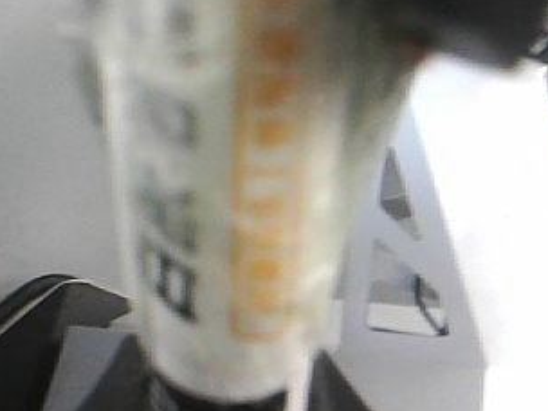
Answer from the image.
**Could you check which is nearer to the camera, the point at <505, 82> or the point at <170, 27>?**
the point at <170, 27>

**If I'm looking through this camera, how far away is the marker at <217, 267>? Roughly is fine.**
0.08 metres

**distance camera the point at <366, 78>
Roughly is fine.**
0.07 metres

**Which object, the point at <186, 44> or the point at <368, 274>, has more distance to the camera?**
the point at <368, 274>

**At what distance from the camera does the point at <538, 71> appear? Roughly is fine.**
0.48 metres

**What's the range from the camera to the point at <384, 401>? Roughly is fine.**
0.57 metres

